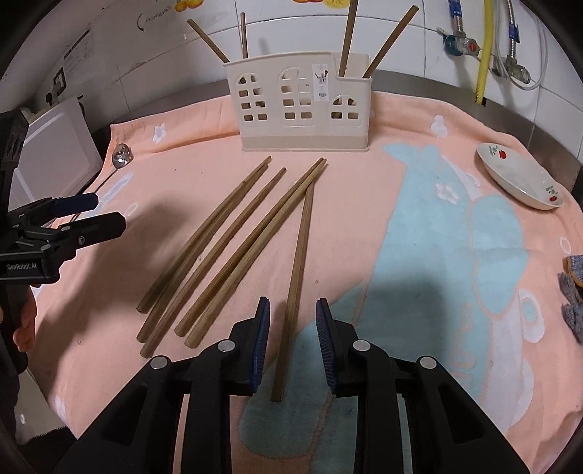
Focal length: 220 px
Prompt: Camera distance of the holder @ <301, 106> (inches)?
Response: Looks like 9.8in.

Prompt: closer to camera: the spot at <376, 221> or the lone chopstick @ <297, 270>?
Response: The lone chopstick @ <297, 270> is nearer the lens.

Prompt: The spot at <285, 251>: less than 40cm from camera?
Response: yes

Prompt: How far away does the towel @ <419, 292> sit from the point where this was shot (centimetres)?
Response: About 13.8cm from the camera.

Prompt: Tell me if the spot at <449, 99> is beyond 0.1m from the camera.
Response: yes

